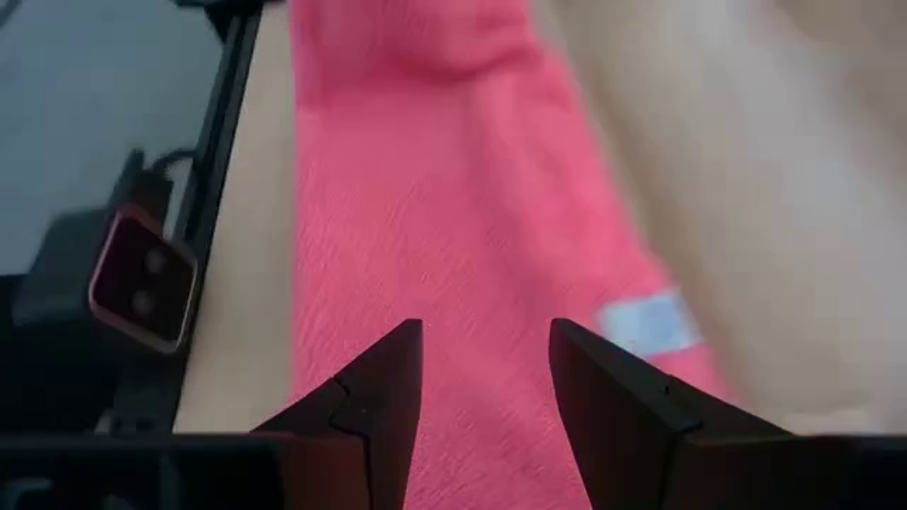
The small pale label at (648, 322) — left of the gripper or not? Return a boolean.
false
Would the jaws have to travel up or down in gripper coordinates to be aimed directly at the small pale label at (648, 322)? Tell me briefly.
Shift down.
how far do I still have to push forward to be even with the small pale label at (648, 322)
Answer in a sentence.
Depth-wise, along the approach, the small pale label at (648, 322) lies in front of the fingers by 5.6 centimetres.
